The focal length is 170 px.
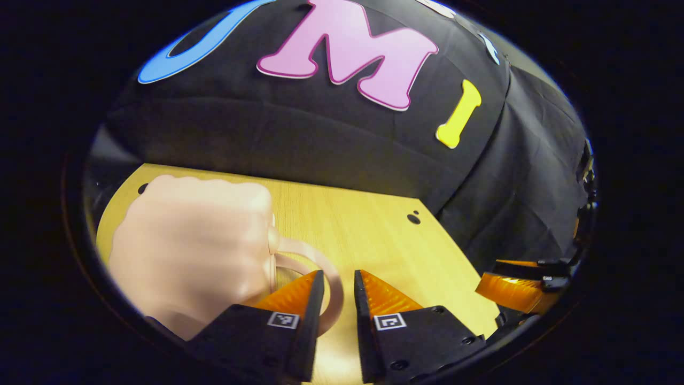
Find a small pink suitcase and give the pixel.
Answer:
(187, 240)

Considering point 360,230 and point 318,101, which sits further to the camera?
point 360,230

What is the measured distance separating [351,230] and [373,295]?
33.4 cm

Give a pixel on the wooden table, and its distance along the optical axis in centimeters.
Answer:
[368, 225], 45.1 centimeters

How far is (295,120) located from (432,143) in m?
0.422

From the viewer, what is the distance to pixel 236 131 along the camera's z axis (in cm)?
29.5

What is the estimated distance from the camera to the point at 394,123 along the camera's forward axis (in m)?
0.393

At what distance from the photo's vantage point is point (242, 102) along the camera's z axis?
0.824 feet

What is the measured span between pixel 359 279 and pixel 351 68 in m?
0.394

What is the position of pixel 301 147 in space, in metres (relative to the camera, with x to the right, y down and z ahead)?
(-0.092, -0.128, 0.375)

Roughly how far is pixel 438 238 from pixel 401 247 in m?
0.197

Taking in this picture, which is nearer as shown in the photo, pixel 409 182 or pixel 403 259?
pixel 403 259

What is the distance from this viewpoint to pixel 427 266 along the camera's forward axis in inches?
15.13

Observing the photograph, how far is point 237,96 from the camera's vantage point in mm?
236

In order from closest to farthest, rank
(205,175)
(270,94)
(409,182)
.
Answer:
1. (270,94)
2. (205,175)
3. (409,182)

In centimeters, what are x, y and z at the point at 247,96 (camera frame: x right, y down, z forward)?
(-18.5, -22.2, 24.5)

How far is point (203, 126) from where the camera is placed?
0.251 metres

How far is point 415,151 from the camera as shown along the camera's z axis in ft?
1.572

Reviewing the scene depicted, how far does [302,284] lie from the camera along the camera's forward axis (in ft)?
0.327
